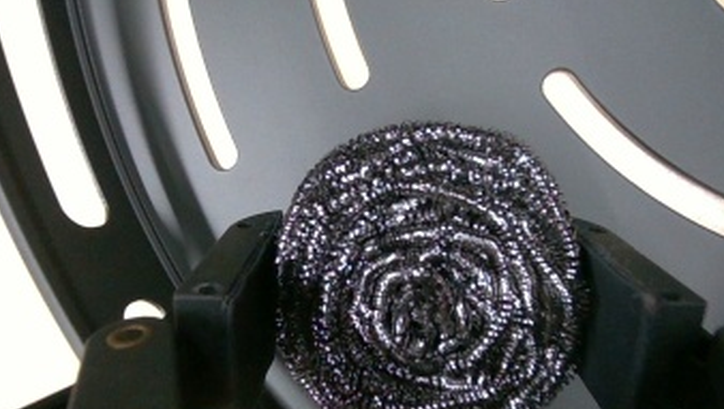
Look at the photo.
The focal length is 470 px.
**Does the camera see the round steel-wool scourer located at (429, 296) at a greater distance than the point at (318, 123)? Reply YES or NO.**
NO

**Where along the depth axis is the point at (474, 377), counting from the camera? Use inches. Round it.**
3 inches

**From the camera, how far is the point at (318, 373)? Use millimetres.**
81 millimetres

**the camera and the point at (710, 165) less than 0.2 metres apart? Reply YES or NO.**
YES

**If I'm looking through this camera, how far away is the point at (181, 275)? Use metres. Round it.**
0.13 metres

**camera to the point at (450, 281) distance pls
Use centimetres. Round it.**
8 centimetres

